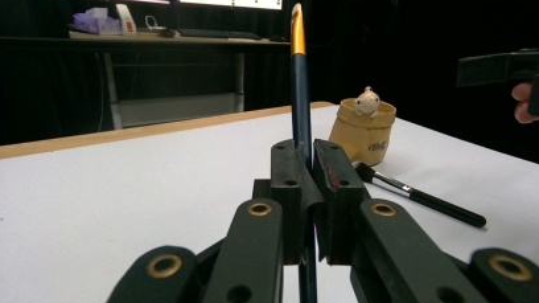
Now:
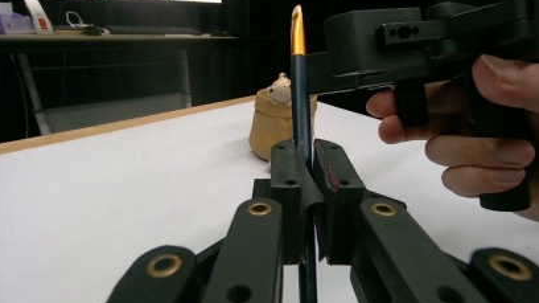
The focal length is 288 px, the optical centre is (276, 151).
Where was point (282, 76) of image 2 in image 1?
[368, 89]
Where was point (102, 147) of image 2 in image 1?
[196, 141]
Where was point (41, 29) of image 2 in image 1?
[128, 31]
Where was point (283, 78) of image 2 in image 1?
[369, 92]
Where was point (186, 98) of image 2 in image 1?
[240, 98]
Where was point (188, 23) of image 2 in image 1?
[248, 28]
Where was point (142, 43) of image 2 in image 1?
[210, 46]
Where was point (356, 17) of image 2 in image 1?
moved
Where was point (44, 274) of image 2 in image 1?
[180, 241]
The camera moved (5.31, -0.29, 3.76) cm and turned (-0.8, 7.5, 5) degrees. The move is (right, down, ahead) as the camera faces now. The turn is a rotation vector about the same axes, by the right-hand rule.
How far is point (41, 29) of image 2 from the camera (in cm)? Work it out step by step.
Match in image 1: (128, 31)
Lens distortion: small
With the camera's turn undone = (128, 31) rotated by (0.8, -7.5, -5) degrees = (64, 32)
Shift in x = 64 − 41 = 23 px
Pixels from centre = 64 − 276 = -212 px
Depth = (focal length × move right − pixels from centre × move ahead) ÷ shift = (288 × 5.31 − (-212) × 3.76) ÷ 23 = (1529.28 − (-797.12)) ÷ 23 = 2326.4 ÷ 23 = 101.1 cm
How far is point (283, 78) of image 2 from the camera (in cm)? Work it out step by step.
Match in image 1: (369, 92)
Lens distortion: small
With the camera's turn undone = (369, 92) rotated by (0.8, -7.5, -5) degrees = (324, 84)
Shift in x = 324 − 283 = 41 px
Pixels from centre = 324 − 276 = 48 px
Depth = (focal length × move right − pixels from centre × move ahead) ÷ shift = (288 × 5.31 − 48 × 3.76) ÷ 41 = (1529.28 − 180.48) ÷ 41 = 1348.8 ÷ 41 = 32.9 cm
